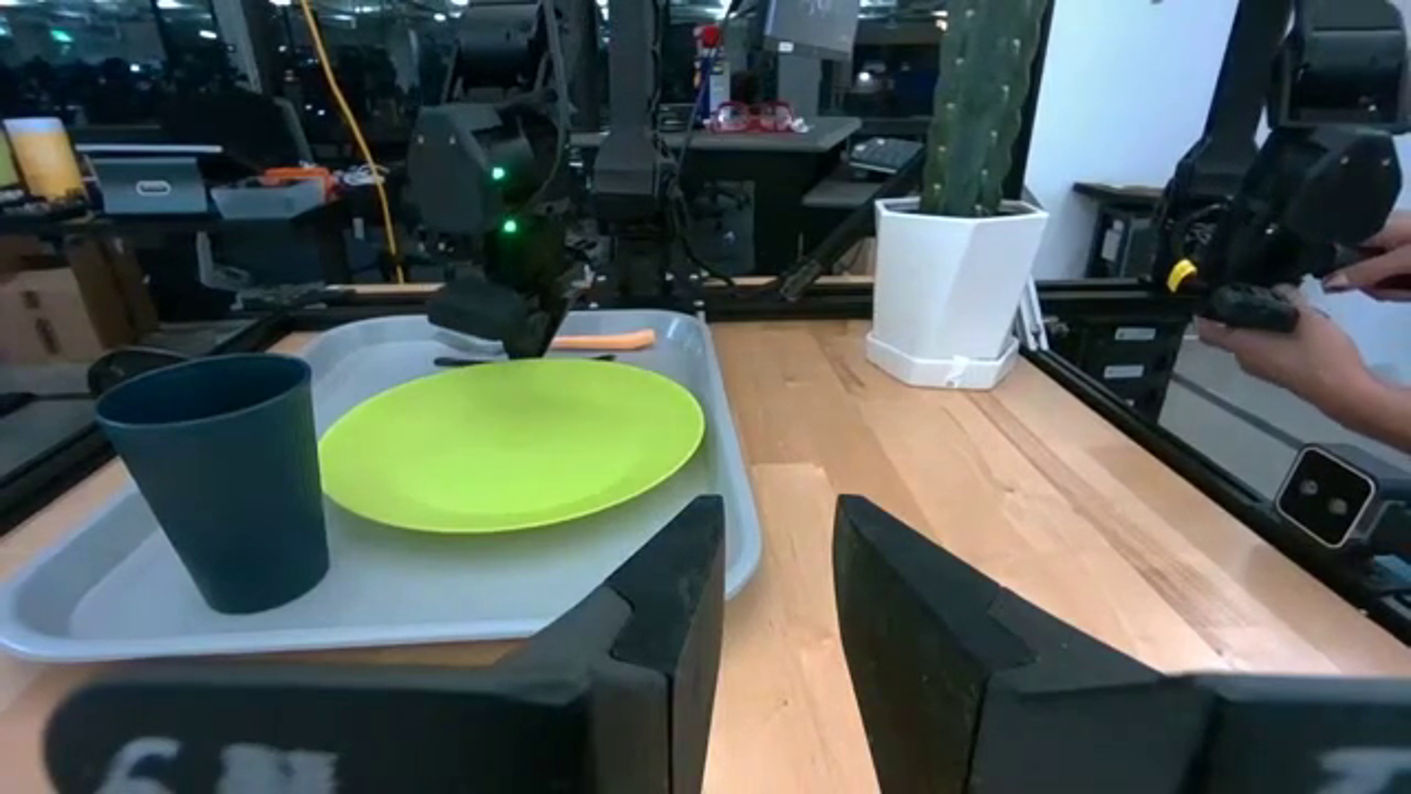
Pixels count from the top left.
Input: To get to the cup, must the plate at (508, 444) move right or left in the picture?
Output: left
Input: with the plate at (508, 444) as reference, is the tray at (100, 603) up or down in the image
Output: down
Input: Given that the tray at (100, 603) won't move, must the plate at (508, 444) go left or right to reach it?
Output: left
